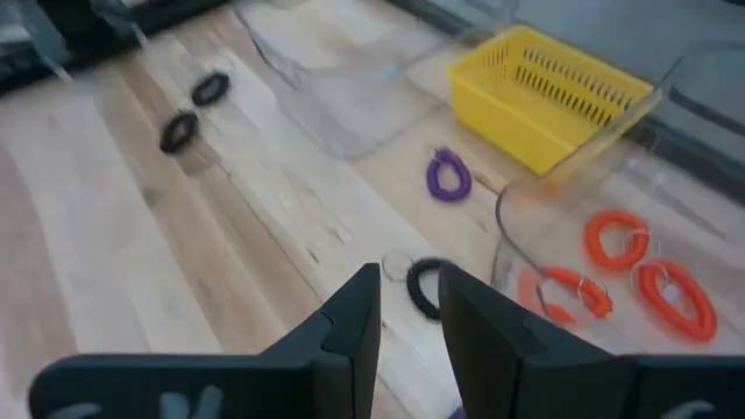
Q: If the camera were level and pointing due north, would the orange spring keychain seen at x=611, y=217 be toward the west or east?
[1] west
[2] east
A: [2]
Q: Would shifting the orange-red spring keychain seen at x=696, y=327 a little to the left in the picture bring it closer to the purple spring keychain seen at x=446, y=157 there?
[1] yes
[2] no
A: [1]
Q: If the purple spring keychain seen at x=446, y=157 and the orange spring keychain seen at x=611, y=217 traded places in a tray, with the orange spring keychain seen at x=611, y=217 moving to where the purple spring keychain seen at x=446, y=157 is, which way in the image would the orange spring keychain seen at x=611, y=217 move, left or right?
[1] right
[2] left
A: [2]
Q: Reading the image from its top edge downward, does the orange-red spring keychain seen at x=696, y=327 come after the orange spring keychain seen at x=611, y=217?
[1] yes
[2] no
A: [1]
